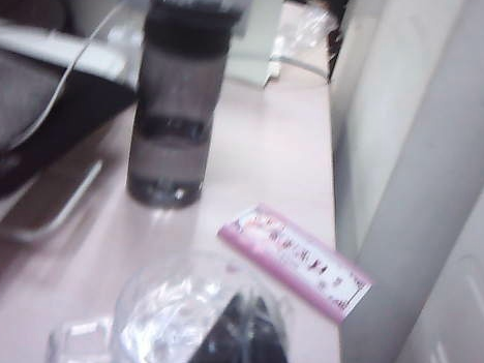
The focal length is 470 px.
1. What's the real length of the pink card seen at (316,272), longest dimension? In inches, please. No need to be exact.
about 5 in
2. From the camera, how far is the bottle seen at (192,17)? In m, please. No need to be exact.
about 0.34 m
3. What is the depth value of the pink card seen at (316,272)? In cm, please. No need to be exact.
about 38 cm
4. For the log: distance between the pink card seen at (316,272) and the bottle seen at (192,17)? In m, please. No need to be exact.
about 0.22 m
